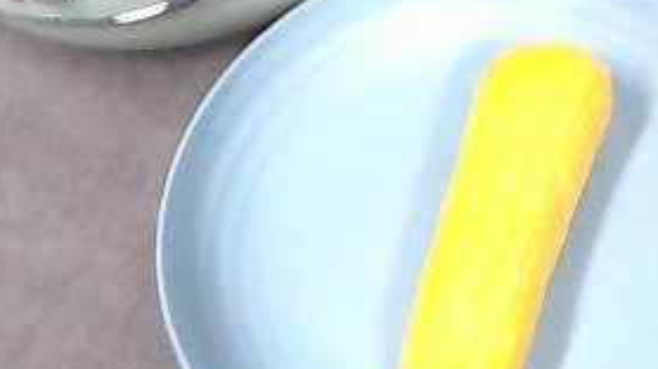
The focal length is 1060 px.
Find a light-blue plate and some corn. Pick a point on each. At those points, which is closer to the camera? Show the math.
Light-blue plate: pixel (306, 183), depth ~ 36.6 cm
Corn: pixel (543, 100), depth ~ 31.6 cm
Depths: 31.6 < 36.6
Closer to the camera: corn
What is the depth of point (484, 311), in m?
0.293
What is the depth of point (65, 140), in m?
0.409
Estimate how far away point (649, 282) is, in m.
0.320
